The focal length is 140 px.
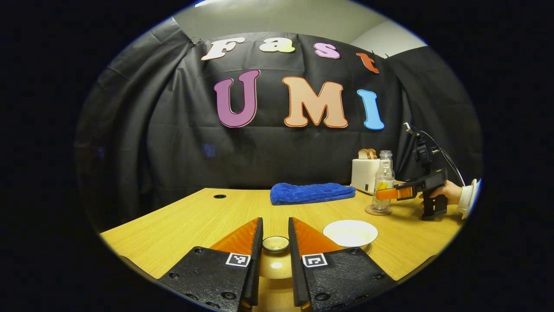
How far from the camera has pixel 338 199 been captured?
469 mm

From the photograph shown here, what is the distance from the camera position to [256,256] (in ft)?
0.24

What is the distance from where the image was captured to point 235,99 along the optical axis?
0.61m

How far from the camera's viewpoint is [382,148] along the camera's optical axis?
64.7 centimetres

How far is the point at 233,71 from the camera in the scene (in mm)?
622

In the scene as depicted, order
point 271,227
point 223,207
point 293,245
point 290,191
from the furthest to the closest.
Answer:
1. point 290,191
2. point 223,207
3. point 271,227
4. point 293,245

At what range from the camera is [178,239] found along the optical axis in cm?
17.7

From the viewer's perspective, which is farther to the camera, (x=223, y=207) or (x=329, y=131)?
(x=329, y=131)

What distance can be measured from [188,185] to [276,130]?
56.3cm

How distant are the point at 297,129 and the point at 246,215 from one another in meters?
0.48

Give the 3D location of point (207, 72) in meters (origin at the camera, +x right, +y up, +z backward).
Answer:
(-0.415, 0.590, -0.615)

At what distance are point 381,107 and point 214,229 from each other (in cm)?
105.2

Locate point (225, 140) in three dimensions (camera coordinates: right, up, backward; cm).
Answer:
(-25.1, 10.1, -65.3)

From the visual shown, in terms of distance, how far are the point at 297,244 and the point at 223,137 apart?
2.152ft

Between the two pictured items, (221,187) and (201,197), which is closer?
(201,197)

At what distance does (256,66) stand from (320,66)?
0.38 metres

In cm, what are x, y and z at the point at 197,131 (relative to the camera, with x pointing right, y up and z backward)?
(-39.9, 15.3, -61.6)

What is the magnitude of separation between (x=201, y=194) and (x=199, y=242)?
0.39 m

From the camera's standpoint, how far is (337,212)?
356 millimetres

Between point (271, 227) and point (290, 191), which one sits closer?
point (271, 227)

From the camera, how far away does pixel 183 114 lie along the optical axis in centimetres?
56.6

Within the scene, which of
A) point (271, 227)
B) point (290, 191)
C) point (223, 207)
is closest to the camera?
point (271, 227)

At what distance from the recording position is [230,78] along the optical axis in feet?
2.04
